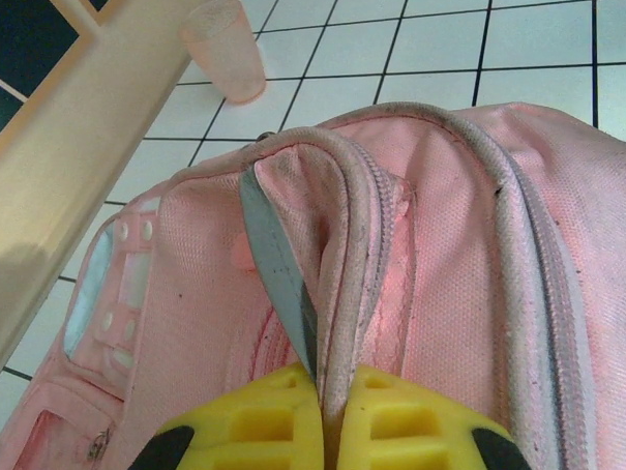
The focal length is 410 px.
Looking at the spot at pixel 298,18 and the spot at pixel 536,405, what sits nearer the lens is the spot at pixel 536,405.
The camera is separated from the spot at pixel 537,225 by 9.0 centimetres.
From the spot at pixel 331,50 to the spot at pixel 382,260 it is 48.1 centimetres.
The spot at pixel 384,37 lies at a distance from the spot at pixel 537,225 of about 46.2 centimetres.
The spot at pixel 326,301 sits 8.4 centimetres from the camera.
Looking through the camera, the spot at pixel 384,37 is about 48.7 centimetres away.
